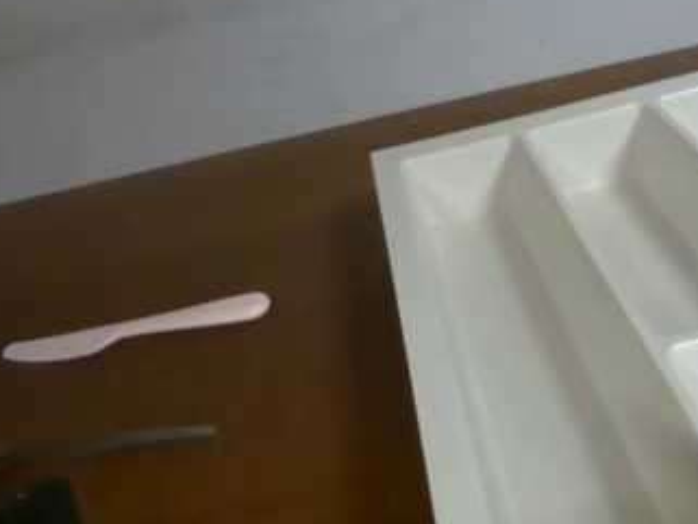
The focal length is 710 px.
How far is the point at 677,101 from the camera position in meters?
0.41

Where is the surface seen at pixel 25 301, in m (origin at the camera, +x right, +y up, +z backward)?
(-0.220, -0.027, -0.506)

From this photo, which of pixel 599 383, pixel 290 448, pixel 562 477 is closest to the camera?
pixel 562 477

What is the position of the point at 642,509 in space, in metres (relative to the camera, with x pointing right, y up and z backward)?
(0.112, -0.095, -0.259)

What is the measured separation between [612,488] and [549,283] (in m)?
0.13

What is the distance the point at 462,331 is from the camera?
366mm

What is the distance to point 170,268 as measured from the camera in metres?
0.49

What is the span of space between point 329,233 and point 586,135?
17.6 centimetres

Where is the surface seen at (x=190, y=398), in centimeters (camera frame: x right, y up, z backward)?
(-8.1, -7.1, -37.7)

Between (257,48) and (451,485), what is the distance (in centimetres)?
43.8

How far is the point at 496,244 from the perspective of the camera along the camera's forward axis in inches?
16.50

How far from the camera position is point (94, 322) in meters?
0.46

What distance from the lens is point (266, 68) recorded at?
1.929 feet

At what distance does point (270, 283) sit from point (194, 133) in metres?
0.23

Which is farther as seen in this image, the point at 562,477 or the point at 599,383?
the point at 599,383

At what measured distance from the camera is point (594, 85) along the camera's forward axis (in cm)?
55.6

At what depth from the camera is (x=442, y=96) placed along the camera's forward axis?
599 mm

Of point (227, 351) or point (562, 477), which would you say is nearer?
point (562, 477)

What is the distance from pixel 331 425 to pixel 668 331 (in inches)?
6.56

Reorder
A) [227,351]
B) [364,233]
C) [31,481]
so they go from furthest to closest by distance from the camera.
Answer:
[364,233] → [227,351] → [31,481]

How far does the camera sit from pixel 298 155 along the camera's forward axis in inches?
23.00

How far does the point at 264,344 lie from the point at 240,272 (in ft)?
0.27
